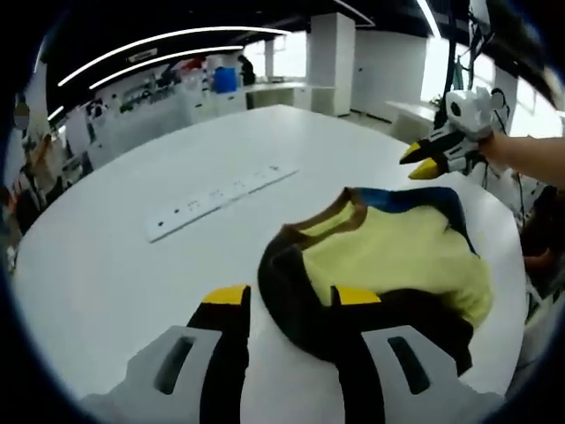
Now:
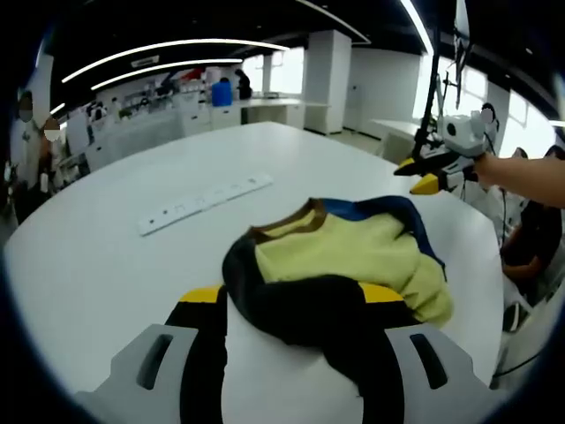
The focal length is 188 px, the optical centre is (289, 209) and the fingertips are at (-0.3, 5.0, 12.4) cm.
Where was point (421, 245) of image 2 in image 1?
[467, 239]
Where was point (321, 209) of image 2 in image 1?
[360, 201]
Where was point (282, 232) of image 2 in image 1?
[322, 231]
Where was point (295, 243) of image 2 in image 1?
[340, 244]
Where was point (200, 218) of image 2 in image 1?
[220, 216]
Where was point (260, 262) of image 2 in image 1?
[308, 269]
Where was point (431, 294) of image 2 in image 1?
[480, 293]
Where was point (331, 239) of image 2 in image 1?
[377, 237]
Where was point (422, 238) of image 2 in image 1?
[463, 231]
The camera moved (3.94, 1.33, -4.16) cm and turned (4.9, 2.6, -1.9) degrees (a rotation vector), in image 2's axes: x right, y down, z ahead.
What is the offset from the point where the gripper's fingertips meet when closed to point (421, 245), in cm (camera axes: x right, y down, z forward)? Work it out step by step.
Same point in image 1: (467, 239)
Lens distortion: too large to triangulate
Depth ≈ 23.0 cm
Right of the camera ≈ 20.0 cm
Down from the camera ≈ 5.4 cm
Offset = (right, down, depth) - fingertips = (20.0, 5.4, 23.0) - (-0.3, 5.0, 12.4) = (20.3, 0.4, 10.6) cm
Between the fingers? no
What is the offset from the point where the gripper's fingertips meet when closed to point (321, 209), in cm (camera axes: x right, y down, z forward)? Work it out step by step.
Same point in image 1: (360, 201)
Lens distortion: too large to triangulate
Depth ≈ 31.5 cm
Right of the camera = (x - centre x) * depth / focal length = (321 - 289) * 31.5 / 188 = 5.4 cm
Down from the camera = (y - centre y) * depth / focal length = (209 - 209) * 31.5 / 188 = 0.0 cm
Offset = (right, down, depth) - fingertips = (5.4, 0.0, 31.5) - (-0.3, 5.0, 12.4) = (5.7, -5.0, 19.1) cm
Between the fingers? no
